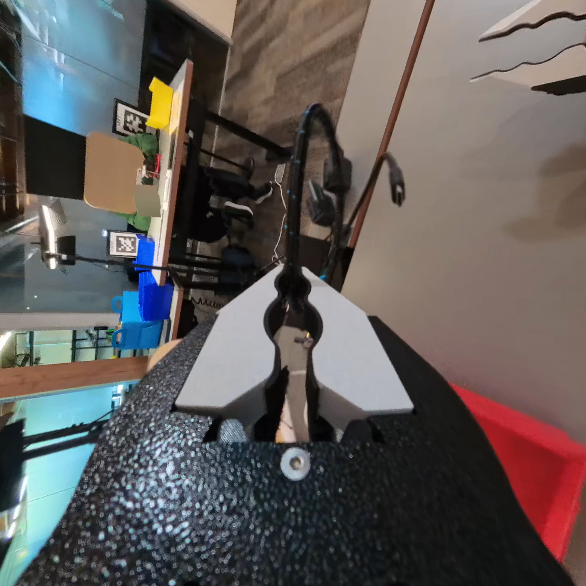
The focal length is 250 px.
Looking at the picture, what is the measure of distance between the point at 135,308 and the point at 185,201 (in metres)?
0.951

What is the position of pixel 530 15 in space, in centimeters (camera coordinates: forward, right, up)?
(24.3, 23.5, 27.5)

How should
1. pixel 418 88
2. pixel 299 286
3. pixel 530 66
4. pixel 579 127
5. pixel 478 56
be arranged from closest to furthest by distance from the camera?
1. pixel 299 286
2. pixel 530 66
3. pixel 579 127
4. pixel 478 56
5. pixel 418 88

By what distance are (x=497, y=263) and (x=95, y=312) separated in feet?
13.748

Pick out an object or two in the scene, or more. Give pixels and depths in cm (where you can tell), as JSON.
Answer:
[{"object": "black braided HDMI cable", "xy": [293, 215]}, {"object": "small black box", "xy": [338, 172], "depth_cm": 52.3}, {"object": "grey table", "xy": [460, 253], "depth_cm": 39.5}]

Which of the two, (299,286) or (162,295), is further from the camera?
(162,295)

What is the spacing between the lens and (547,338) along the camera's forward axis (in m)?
0.312

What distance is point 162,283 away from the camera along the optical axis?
1521 millimetres

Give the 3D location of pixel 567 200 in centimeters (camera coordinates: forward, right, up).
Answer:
(30.6, 34.2, 11.6)

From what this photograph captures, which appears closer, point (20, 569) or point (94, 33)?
point (94, 33)

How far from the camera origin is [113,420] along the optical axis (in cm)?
6.1

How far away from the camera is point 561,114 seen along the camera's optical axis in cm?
31.5

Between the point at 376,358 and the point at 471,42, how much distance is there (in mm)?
597

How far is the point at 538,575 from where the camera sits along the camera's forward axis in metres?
0.040

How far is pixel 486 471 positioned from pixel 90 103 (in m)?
4.002

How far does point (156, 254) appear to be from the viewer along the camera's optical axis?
164.9cm

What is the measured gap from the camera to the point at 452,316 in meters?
0.398

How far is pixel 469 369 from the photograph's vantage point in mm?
375
